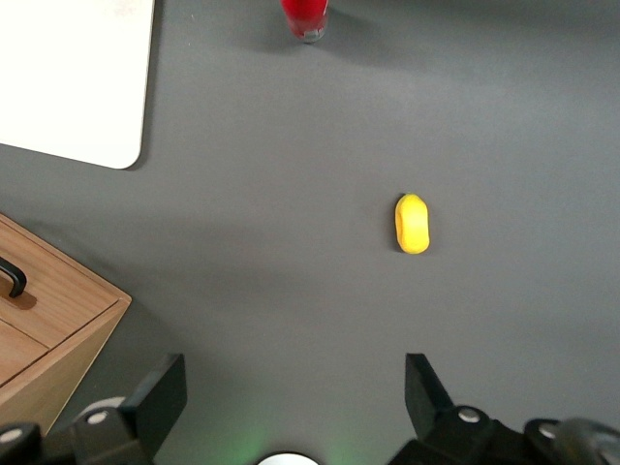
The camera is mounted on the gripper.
Depth-wise, which is further back, pixel x=186, y=354 or pixel x=67, y=96?
Answer: pixel x=186, y=354
Camera distance of pixel x=312, y=306, in centimeters? Roughly is fine. Don't use digits.
Answer: fifty-nine centimetres
I need to know if pixel x=128, y=235 is closer than 40 centimetres to the camera. (Y/N)
Answer: N
